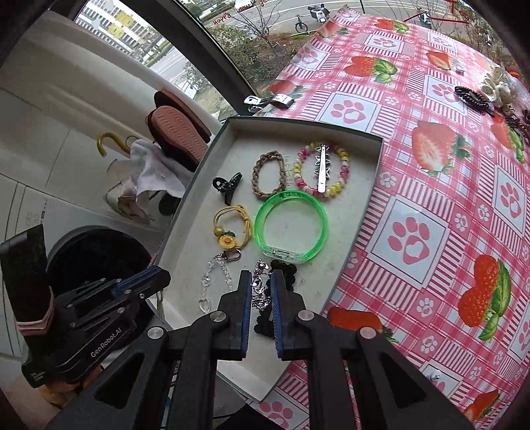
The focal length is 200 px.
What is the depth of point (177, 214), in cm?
25.8
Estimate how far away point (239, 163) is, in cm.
27.1
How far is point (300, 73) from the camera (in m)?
0.28
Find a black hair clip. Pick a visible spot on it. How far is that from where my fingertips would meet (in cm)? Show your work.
Where the fingertips would meet: at (261, 281), depth ~ 12.9 cm
Black hair clip: at (225, 187), depth ~ 24.7 cm
Forward = object depth - fingertip depth = 24.7 - 12.9 = 11.8 cm
Right of the fingertips ~ -4.4 cm
Down from the fingertips ~ -8.4 cm
Straight-line distance = sqrt(forward**2 + right**2 + down**2) = sqrt(11.8**2 + (-4.4)**2 + (-8.4)**2) = 15.1 cm
